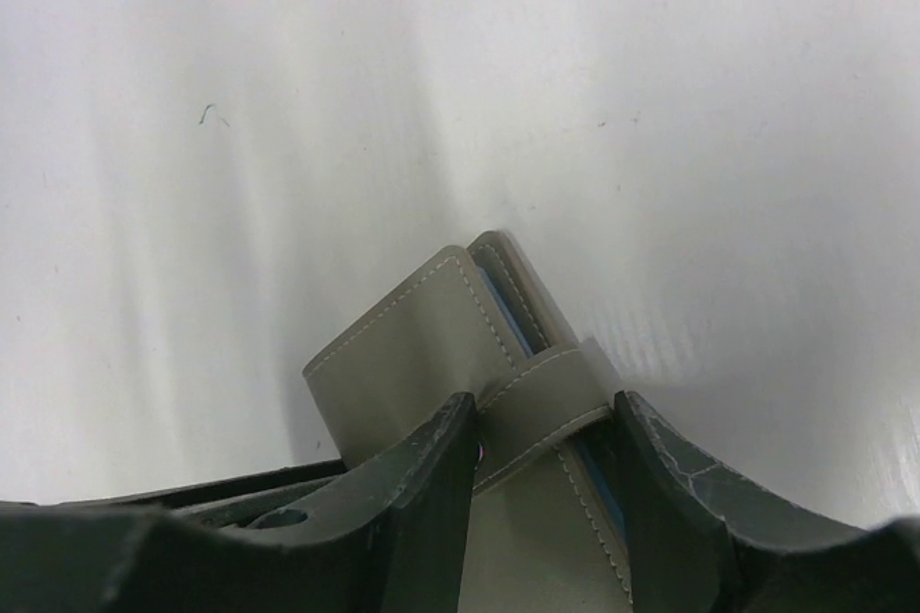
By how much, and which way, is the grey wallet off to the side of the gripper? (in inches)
left: 0.9 inches
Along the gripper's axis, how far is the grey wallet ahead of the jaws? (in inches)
around 0.8 inches
